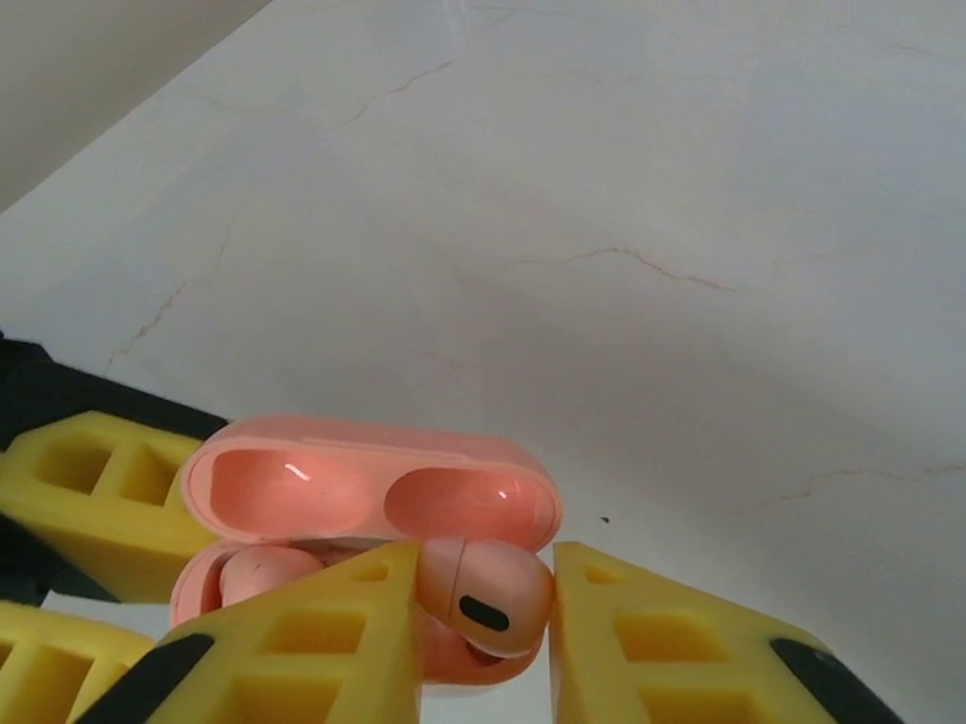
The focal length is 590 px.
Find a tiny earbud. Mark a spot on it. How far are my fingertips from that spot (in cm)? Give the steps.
Where the fingertips would meet: at (488, 574), depth ≈ 9.4 cm
Tiny earbud: at (488, 589), depth ≈ 8.2 cm
Forward = object depth − fingertip depth = 8.2 − 9.4 = -1.2 cm
Right of the fingertips ≈ 0.0 cm
Down from the fingertips ≈ -0.2 cm
Total distance = √(forward² + right² + down²) = √((-1.2)² + 0.0² + (-0.2)²) = 1.2 cm
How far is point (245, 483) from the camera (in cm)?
9.3
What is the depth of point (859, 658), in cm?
23.0
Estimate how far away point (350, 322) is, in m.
0.35
